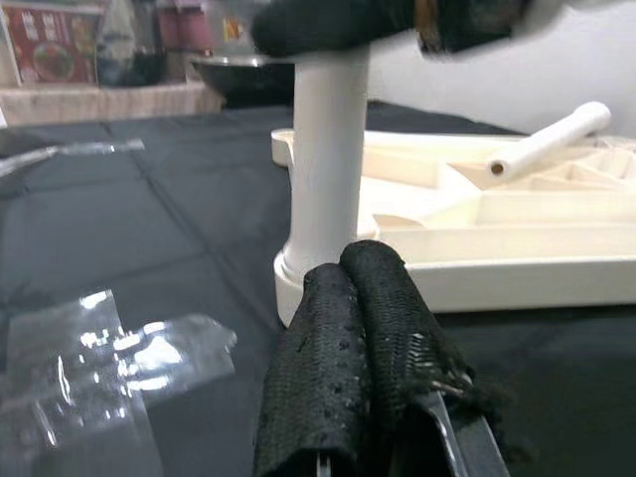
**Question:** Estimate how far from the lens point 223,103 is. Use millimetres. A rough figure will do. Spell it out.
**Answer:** nine hundred eighty-five millimetres

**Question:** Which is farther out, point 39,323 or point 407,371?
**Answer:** point 39,323

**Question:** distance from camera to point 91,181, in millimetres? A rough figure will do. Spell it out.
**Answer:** four hundred fifteen millimetres

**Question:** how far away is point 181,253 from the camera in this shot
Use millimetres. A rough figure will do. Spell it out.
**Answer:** two hundred ninety-five millimetres

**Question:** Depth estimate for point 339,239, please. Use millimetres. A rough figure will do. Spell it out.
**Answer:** one hundred eighty-eight millimetres

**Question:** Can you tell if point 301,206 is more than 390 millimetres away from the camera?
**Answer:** no

